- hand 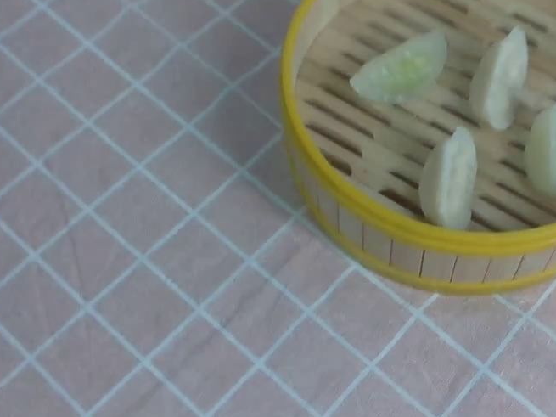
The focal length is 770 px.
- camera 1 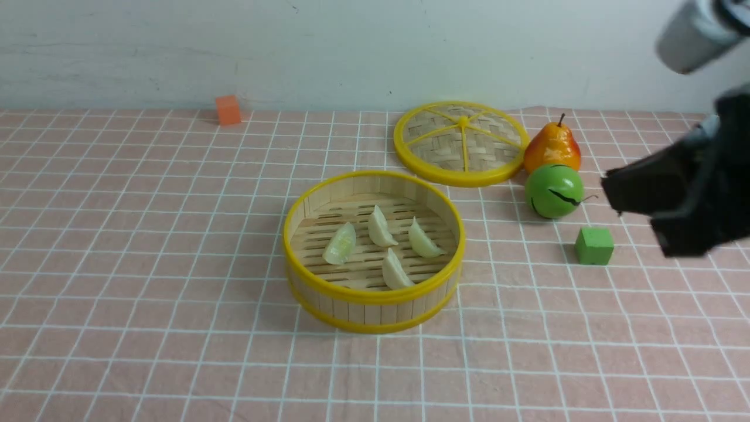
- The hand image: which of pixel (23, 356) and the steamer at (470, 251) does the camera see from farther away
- pixel (23, 356)
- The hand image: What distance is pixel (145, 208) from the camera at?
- 48.7 centimetres
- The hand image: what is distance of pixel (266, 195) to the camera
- 48.2 centimetres
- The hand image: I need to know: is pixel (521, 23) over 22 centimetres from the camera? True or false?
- true
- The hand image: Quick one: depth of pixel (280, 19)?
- 54.3 centimetres
